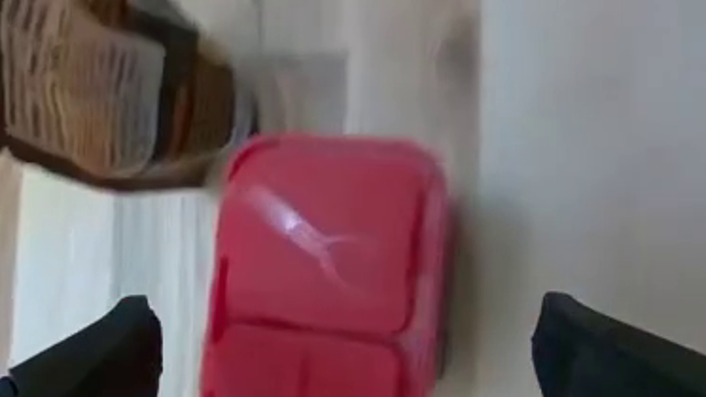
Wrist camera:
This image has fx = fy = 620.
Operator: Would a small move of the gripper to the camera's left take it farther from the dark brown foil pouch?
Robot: no
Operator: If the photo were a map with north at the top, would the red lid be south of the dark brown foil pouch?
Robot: yes
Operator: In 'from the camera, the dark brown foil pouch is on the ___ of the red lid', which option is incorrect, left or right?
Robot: right
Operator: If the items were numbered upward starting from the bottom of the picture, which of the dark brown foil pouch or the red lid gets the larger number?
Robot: the dark brown foil pouch
